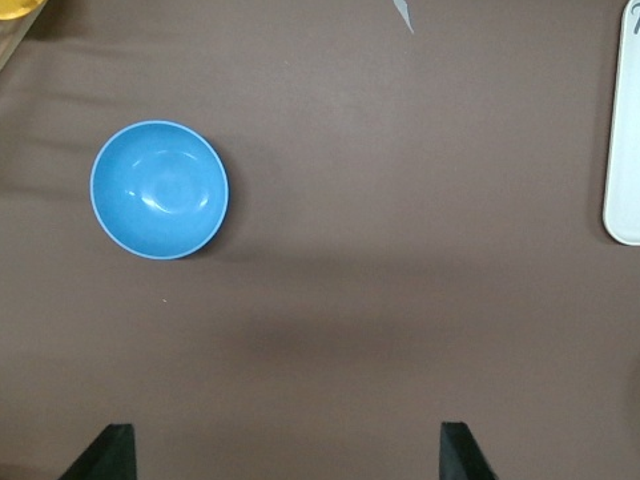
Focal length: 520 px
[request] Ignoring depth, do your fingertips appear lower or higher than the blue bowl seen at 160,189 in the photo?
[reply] Lower
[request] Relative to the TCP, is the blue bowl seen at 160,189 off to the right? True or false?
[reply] False
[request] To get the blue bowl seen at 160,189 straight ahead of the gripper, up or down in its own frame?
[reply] Up
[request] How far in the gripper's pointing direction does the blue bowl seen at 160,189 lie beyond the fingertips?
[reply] About 381 millimetres
